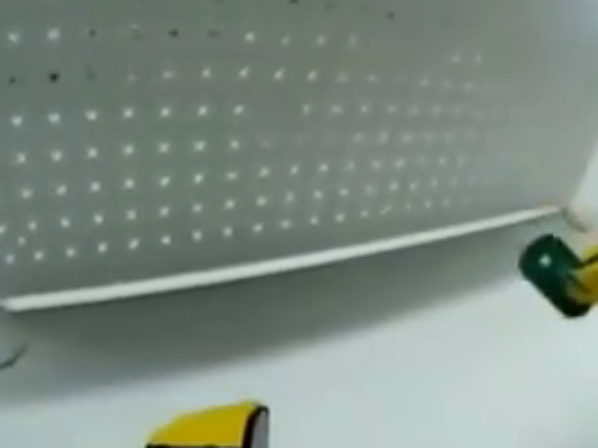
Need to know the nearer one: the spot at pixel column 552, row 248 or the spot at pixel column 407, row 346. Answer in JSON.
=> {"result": "spot at pixel column 552, row 248"}
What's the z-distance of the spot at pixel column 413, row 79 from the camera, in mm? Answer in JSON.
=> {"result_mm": 364}
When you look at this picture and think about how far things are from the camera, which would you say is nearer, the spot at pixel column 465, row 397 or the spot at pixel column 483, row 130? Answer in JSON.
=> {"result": "spot at pixel column 465, row 397"}
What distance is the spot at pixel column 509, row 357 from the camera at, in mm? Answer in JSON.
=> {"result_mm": 366}
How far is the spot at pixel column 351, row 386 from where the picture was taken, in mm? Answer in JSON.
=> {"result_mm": 333}
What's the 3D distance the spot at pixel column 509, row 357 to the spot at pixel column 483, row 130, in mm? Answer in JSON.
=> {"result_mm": 222}
